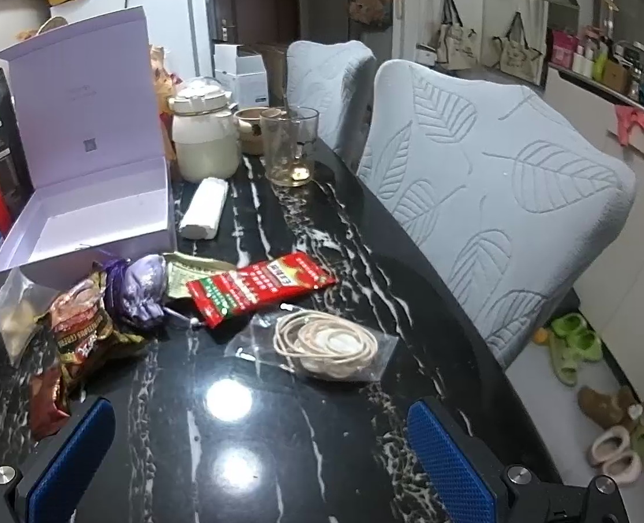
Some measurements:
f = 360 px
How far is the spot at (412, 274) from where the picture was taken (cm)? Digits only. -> 38.2
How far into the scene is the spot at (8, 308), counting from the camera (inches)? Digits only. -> 9.5
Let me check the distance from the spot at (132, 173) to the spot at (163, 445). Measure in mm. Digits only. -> 412
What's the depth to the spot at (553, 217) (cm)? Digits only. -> 30.3
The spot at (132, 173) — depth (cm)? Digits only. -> 47.1
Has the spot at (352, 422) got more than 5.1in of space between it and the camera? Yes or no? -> Yes.
